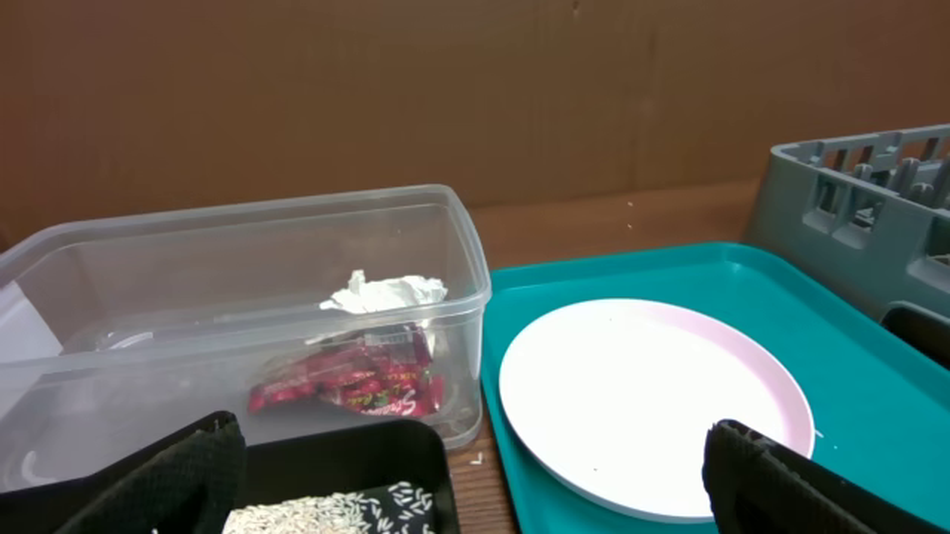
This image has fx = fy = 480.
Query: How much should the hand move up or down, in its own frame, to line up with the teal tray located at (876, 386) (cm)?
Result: Down 14.5 cm
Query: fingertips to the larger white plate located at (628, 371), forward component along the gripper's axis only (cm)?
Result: 20.1 cm
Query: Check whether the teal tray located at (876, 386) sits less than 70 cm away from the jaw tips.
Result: Yep
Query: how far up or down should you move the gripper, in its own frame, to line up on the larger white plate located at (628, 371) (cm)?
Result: Down 14.2 cm
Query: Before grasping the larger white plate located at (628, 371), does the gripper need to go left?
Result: Nope
